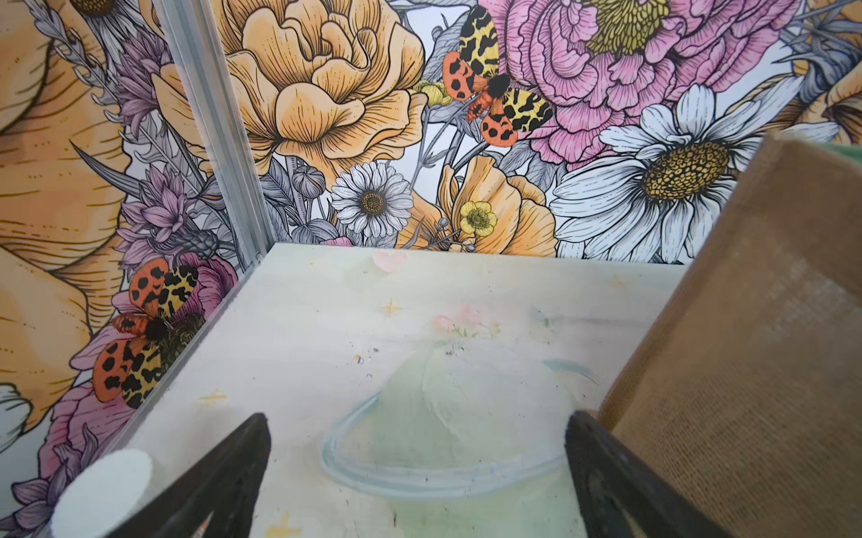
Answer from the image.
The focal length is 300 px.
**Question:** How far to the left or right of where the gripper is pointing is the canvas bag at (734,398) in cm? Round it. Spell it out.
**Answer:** Right: thirteen centimetres.

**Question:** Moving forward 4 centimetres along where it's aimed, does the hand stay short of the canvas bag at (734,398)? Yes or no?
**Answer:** No.

